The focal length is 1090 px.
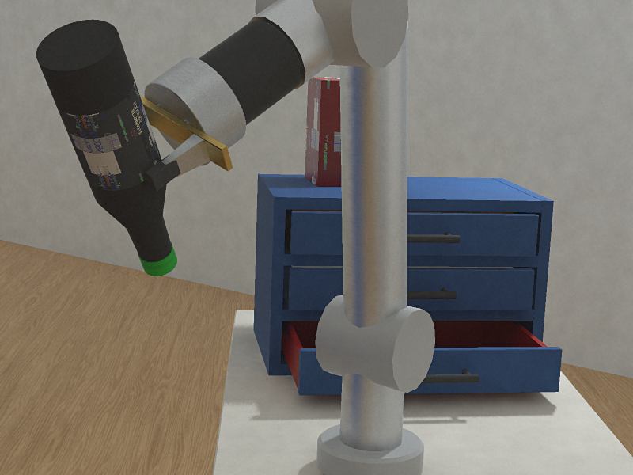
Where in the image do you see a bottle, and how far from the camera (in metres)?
(109, 131), 0.793 metres

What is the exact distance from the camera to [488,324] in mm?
1704

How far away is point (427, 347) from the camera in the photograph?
1210mm

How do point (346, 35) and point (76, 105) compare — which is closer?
point (76, 105)

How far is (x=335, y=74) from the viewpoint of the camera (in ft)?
14.714

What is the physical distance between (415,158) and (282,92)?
344.2 centimetres

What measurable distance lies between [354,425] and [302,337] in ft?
1.542

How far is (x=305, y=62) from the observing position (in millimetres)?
904

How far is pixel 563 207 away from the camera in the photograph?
3972 millimetres

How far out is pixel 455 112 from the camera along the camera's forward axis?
418.3 centimetres

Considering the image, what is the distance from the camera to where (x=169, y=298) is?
188.22 inches

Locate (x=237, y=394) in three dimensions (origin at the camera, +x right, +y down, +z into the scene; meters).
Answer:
(-0.107, 0.213, 1.474)

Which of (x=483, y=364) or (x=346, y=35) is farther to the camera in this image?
(x=483, y=364)

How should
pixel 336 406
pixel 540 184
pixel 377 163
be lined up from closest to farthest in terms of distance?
pixel 377 163 < pixel 336 406 < pixel 540 184

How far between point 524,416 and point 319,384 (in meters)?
0.274

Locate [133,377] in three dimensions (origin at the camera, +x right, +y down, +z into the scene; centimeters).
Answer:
(-62.3, 47.5, 370.3)

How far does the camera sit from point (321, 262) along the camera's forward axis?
1539 millimetres

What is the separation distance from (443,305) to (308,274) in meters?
0.202
